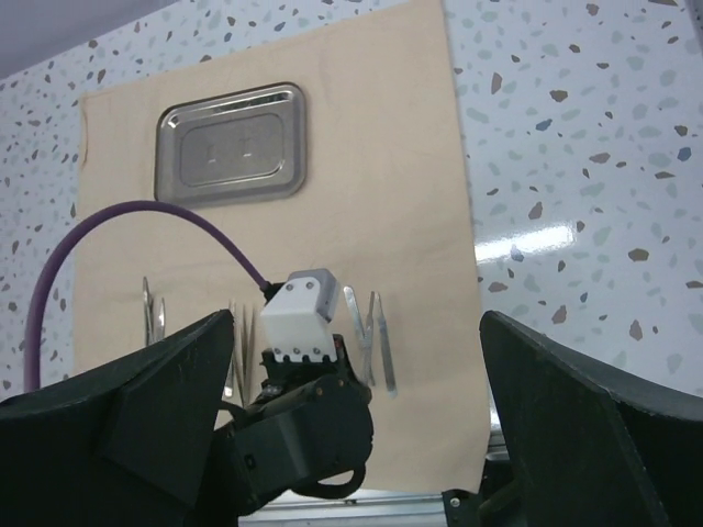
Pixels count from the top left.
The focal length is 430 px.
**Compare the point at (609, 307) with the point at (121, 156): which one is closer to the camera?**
The point at (609, 307), it seems.

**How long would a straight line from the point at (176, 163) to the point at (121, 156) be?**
It comes to 11.2 centimetres.

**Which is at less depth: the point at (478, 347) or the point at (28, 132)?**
Pretty sure it's the point at (478, 347).

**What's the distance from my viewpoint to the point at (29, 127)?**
Maybe 75.6 centimetres.

